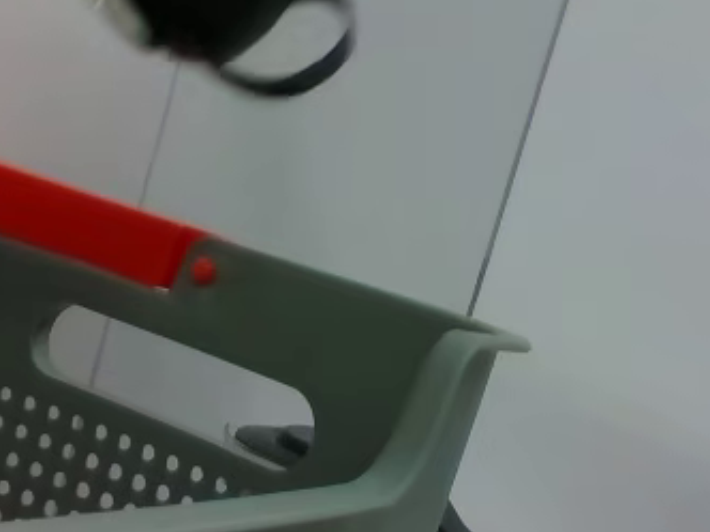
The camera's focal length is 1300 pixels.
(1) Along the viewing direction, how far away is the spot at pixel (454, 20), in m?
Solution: It's about 0.795 m away.
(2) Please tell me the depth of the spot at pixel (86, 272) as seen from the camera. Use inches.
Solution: 17.2 in, roughly.
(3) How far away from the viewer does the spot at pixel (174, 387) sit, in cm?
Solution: Close to 65.3 cm.
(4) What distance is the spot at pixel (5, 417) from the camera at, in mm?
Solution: About 440 mm from the camera.
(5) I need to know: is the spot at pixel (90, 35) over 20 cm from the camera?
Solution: yes
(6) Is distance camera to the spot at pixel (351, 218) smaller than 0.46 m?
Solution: no
